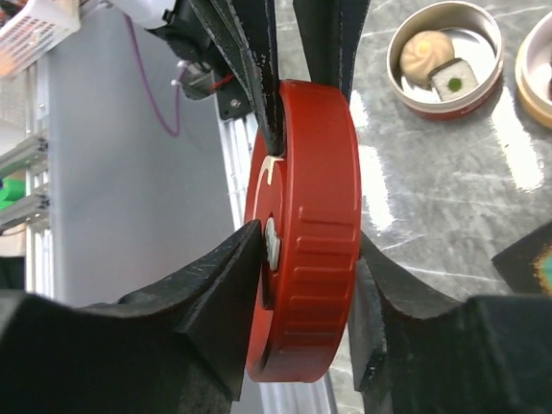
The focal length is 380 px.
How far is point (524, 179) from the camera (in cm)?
37.7
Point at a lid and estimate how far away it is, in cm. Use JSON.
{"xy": [317, 271], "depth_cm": 10.0}
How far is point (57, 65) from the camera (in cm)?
79.0
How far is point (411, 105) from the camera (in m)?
0.398
